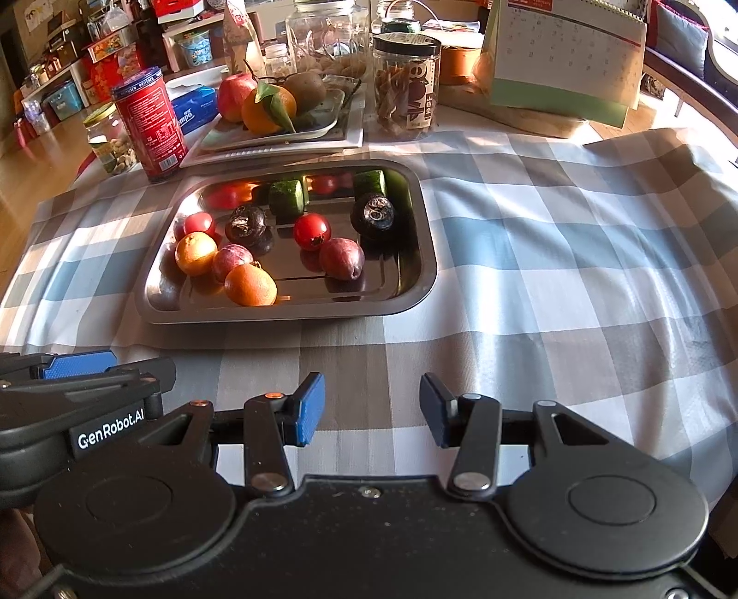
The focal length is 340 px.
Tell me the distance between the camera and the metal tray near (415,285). roughly 238 mm
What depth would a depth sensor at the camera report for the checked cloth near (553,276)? roughly 278 mm
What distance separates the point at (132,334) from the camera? roughly 257 mm
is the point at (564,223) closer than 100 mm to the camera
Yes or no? no
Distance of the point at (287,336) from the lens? roughly 255 mm
